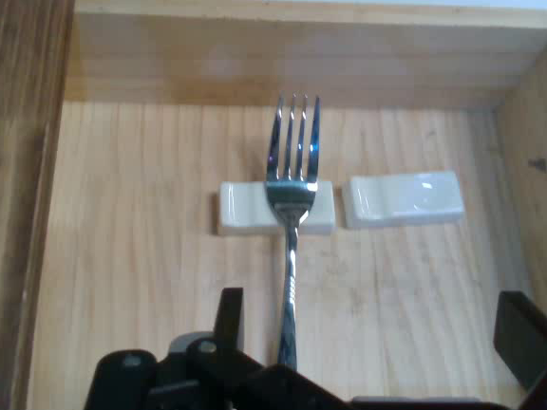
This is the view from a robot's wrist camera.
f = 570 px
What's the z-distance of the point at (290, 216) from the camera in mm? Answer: 359
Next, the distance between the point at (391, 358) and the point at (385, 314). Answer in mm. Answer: 26
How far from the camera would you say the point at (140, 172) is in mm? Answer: 381
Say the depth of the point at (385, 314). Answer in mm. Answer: 359
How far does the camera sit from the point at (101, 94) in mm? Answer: 390
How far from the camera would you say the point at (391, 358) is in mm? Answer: 350
